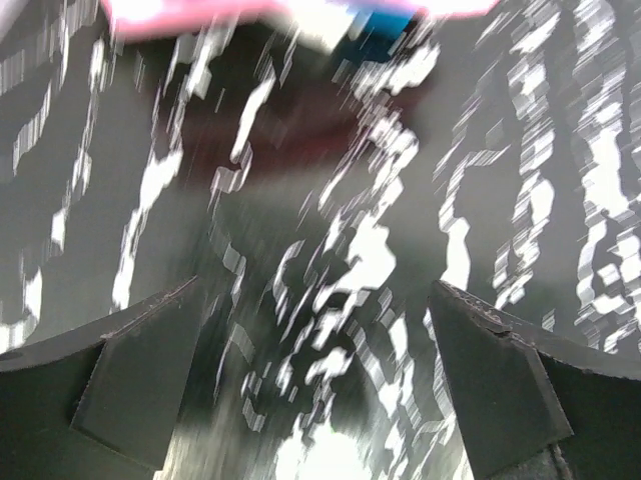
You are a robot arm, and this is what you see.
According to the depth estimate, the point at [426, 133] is 26.1 cm from the camera.
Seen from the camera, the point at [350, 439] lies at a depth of 19.3 cm.
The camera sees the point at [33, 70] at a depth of 22.1 cm.
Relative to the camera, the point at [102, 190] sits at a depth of 20.7 cm.
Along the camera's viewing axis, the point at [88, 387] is 7.6 cm out.
